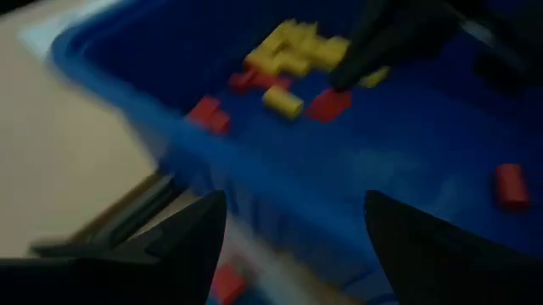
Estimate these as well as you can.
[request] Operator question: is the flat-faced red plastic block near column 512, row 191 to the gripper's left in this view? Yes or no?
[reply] No.
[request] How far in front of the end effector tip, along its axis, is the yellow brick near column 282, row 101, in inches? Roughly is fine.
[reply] 14 inches.
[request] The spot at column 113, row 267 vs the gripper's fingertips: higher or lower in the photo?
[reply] Lower.
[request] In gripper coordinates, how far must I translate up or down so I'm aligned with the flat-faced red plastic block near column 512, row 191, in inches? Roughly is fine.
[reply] 5 inches down.
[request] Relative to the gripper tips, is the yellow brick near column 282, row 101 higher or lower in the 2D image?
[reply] Higher.
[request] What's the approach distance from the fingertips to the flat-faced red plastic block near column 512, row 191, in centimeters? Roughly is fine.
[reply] 23 centimeters.
